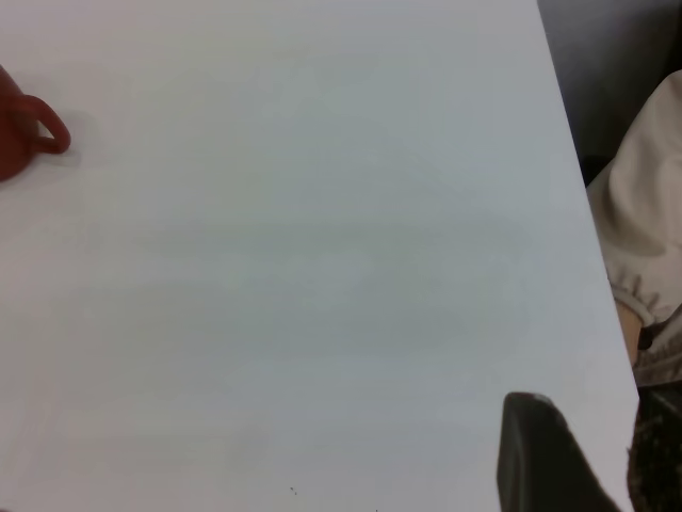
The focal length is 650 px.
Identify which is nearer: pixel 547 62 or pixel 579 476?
pixel 579 476

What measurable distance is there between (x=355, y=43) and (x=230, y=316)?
1.011 ft

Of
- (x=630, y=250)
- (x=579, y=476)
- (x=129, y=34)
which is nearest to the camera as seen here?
(x=579, y=476)

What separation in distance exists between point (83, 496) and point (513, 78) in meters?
0.504

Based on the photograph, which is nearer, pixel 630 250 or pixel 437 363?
pixel 437 363

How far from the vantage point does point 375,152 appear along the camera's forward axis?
576 millimetres

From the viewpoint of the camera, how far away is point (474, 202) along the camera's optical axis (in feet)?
1.806

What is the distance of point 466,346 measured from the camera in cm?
48.9

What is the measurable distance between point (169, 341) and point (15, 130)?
0.213 m

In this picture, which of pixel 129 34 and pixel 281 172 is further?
pixel 129 34

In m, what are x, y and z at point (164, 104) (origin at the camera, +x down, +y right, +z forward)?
(-0.145, -0.157, 0.602)

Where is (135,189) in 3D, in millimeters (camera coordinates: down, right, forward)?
(-62, -170, 557)

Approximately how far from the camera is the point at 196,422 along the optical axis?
462 millimetres

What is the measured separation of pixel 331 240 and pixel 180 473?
0.691ft

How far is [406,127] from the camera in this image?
58.9cm

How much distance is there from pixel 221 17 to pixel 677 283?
56.3cm

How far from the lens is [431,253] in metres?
0.527

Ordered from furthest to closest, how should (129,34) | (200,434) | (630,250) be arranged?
1. (630,250)
2. (129,34)
3. (200,434)

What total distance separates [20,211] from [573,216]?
46.1 cm

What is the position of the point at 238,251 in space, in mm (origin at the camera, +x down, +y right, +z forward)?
(-8, -79, 528)

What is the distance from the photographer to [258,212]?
0.546 m

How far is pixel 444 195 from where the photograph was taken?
55.4 cm

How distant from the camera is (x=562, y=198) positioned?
0.551 meters
